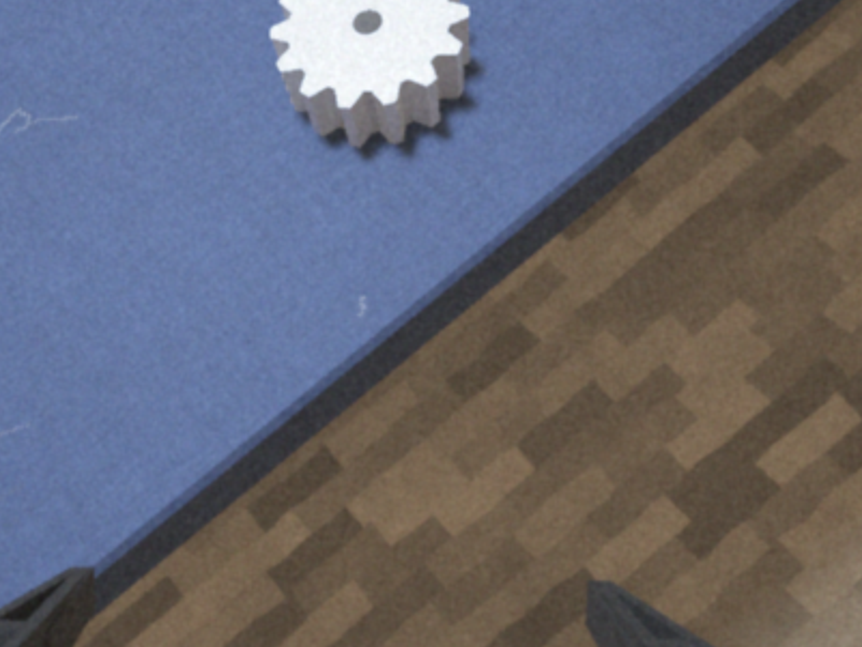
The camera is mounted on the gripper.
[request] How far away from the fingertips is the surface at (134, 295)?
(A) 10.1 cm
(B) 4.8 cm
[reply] (A)
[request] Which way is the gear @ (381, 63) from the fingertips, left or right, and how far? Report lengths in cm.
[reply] Right by 1.0 cm
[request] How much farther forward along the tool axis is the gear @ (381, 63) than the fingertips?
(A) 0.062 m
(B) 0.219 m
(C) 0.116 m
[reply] (A)
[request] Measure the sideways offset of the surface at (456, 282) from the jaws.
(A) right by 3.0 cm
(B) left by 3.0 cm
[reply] (A)
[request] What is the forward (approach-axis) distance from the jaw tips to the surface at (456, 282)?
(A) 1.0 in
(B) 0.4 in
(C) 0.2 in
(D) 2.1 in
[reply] (D)
